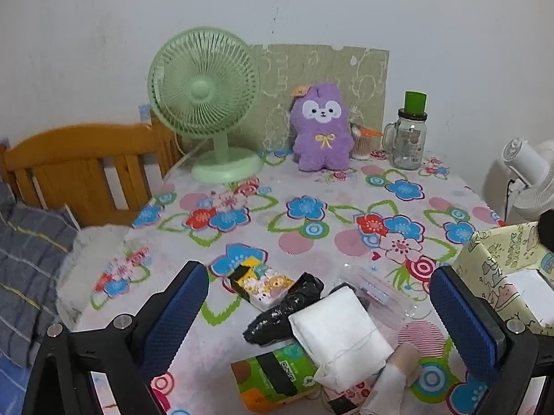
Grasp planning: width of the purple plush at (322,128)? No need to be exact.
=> roughly 5 inches
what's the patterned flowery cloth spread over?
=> the table
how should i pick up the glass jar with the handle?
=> grip it firmly around the body or by the handle and keep it upright so it doesn't drop and break.
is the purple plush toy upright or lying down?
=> upright
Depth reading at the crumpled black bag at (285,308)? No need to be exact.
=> roughly 10 inches
